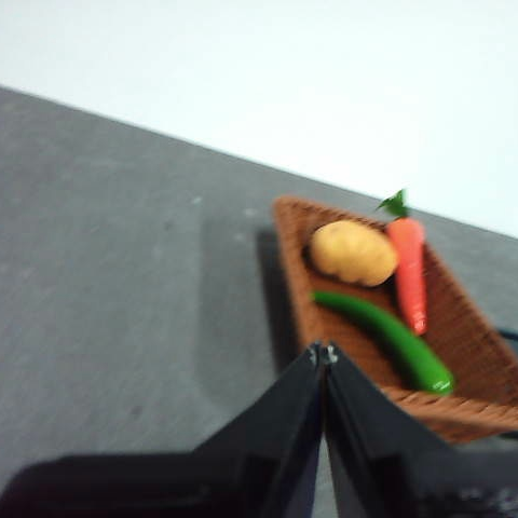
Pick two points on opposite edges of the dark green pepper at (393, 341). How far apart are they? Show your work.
Real size ≈ 13.7 cm
Endpoints: (336, 292), (451, 392)
Size in the image = √((451 - 336)² + (392 - 292)²) = 152 px
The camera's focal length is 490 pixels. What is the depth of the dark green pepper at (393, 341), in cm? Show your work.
Depth = focal length · real size / size in the image = 490 · 13.7 / 152 = 44.2 cm
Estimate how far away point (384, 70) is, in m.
0.754
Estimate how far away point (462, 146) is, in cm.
84.8
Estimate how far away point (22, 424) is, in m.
0.268
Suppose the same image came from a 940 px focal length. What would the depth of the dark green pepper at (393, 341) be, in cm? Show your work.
Depth = focal length · real size / size in the image = 940 · 13.7 / 152 = 84.7 cm
